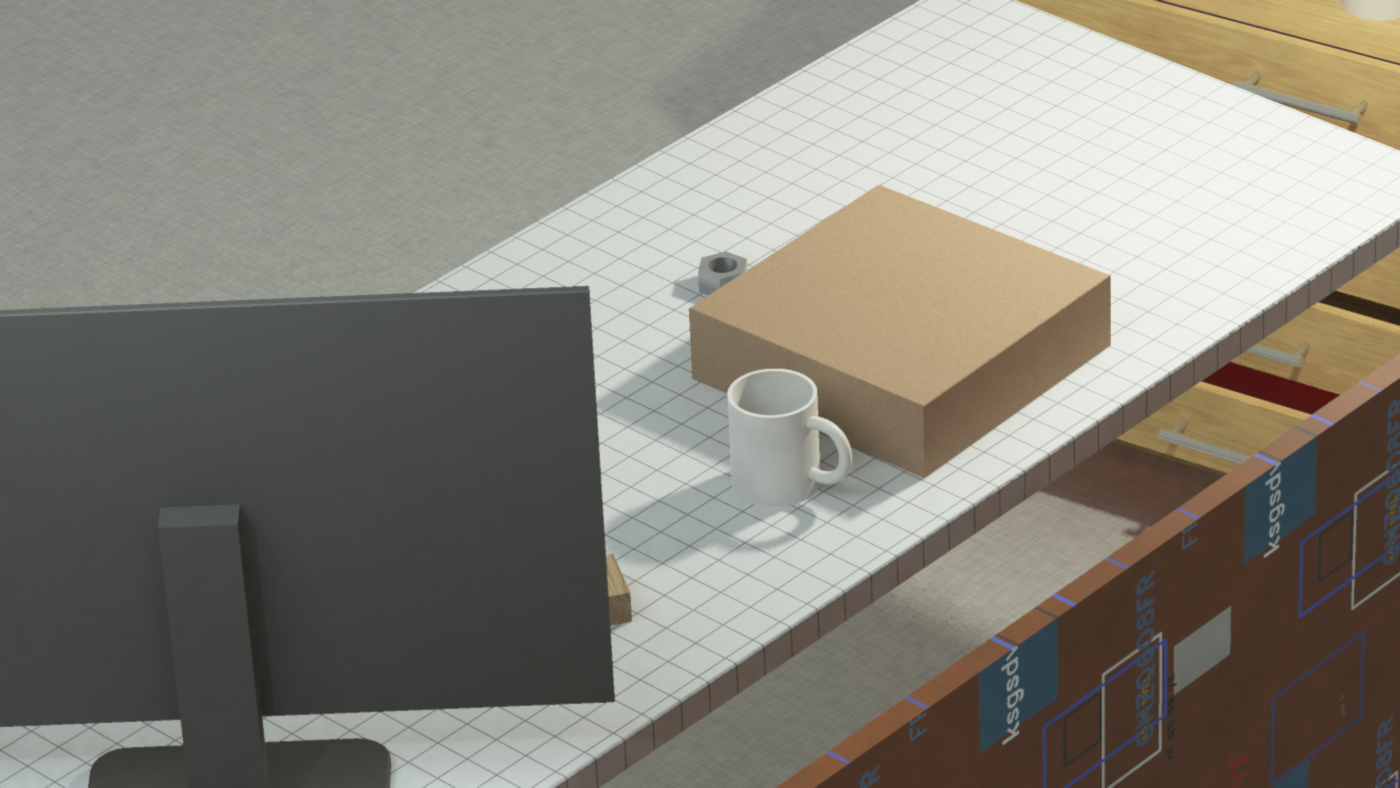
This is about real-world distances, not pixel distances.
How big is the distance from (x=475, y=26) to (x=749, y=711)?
4.715ft

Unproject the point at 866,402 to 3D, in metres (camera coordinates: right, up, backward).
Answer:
(0.131, -0.007, -4.207)

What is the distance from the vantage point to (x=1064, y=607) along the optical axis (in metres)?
3.776

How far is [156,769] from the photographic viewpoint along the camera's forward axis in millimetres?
3907

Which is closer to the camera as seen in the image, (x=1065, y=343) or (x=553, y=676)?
(x=553, y=676)

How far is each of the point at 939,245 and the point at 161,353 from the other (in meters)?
0.919

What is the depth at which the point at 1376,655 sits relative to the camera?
4129 millimetres

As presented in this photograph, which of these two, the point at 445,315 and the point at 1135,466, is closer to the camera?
the point at 445,315

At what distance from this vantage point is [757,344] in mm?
4263

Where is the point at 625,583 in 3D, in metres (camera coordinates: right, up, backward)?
(-0.056, -0.143, -4.051)

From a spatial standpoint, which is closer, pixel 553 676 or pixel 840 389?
pixel 553 676

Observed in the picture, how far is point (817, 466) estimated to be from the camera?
4.186 m

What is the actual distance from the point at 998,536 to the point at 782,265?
3.847 ft

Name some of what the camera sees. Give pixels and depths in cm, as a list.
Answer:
- nut [719, 270]: 446.1 cm

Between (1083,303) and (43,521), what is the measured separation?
0.973 metres

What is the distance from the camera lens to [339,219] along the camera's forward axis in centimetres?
605.3

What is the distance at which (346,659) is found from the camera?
12.413ft

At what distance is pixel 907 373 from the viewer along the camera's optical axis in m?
4.205
